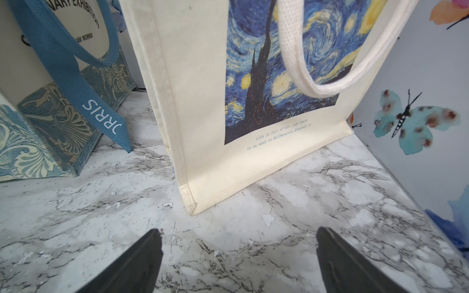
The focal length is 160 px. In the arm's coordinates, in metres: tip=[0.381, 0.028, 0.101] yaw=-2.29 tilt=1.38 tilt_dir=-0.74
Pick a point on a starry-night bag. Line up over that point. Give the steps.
Starry-night bag: pixel (202, 101)
Where the gripper would land: (228, 291)
Error right in the picture ≈ -0.032 m
Error up in the picture ≈ 0.090 m
Picture right, in the arm's axes = (cos(yaw), sin(yaw)) = (cos(-2.29), sin(-2.29)) = (-0.659, -0.752)
Picture up, in the arm's axes = (-sin(yaw), cos(yaw)) = (0.752, -0.659)
Move = error right * picture right + error up * picture up = -0.032 * (-0.659, -0.752) + 0.090 * (0.752, -0.659) = (0.089, -0.035) m
New position = tip + move = (0.381, 0.028) + (0.089, -0.035) = (0.470, -0.007) m
Distance to move = sqrt(0.089^2 + (-0.035)^2) = 0.096 m
Lined up already (within 0.02 m)? 0.096 >= 0.02, so no
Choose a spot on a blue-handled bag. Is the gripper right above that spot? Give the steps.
Blue-handled bag: pixel (58, 114)
Where the gripper would land: (228, 291)
Error right in the picture ≈ -0.251 m
Error up in the picture ≈ 0.163 m
Picture right, in the arm's axes = (cos(yaw), sin(yaw)) = (cos(-2.29), sin(-2.29)) = (-0.659, -0.752)
Picture up, in the arm's axes = (-sin(yaw), cos(yaw)) = (0.752, -0.659)
Move = error right * picture right + error up * picture up = -0.251 * (-0.659, -0.752) + 0.163 * (0.752, -0.659) = (0.288, 0.081) m
New position = tip + move = (0.381, 0.028) + (0.288, 0.081) = (0.669, 0.109) m
Distance to move = sqrt(0.288^2 + 0.081^2) = 0.299 m
Lined up (within 0.02 m)? 0.299 >= 0.02, so no
